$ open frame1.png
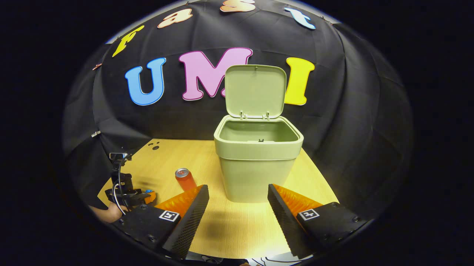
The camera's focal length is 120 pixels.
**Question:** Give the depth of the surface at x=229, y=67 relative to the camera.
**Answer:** 30 cm.

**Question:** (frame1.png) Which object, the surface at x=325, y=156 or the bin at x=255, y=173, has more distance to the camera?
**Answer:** The surface at x=325, y=156.

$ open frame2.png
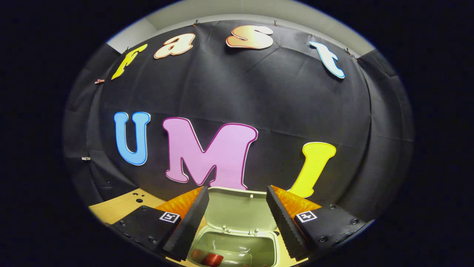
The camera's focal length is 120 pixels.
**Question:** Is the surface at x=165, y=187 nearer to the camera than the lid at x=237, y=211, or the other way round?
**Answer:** The lid at x=237, y=211.

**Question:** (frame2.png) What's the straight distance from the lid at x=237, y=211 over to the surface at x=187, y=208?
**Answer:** 16 cm.

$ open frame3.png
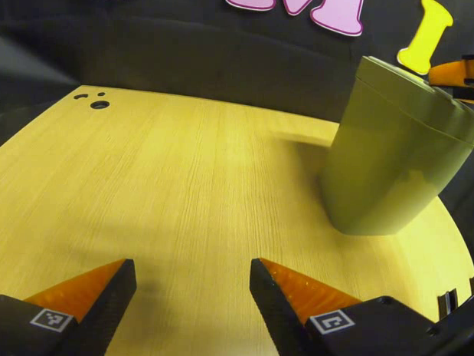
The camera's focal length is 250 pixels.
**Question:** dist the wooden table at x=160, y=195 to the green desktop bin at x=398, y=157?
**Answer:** 37 cm.

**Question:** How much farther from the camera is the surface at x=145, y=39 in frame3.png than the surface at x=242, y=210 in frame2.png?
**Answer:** 30 cm.

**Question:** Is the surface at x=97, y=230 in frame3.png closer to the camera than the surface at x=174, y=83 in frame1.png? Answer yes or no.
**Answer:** Yes.

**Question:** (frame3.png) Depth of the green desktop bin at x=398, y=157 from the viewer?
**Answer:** 28 cm.

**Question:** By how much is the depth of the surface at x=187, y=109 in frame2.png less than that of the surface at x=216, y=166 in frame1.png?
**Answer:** 20 cm.

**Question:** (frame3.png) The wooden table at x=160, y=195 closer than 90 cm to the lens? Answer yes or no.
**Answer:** Yes.

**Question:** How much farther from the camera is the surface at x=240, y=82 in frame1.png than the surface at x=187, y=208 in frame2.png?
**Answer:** 25 cm.

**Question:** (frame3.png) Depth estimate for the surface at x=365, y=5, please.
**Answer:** 41 cm.

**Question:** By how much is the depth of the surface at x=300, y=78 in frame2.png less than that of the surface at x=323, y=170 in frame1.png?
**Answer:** 35 cm.

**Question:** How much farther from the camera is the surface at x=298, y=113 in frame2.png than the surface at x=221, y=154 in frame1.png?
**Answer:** 9 cm.

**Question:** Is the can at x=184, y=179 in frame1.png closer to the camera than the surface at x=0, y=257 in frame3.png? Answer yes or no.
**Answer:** No.

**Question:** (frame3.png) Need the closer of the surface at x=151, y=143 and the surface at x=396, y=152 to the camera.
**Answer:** The surface at x=396, y=152.

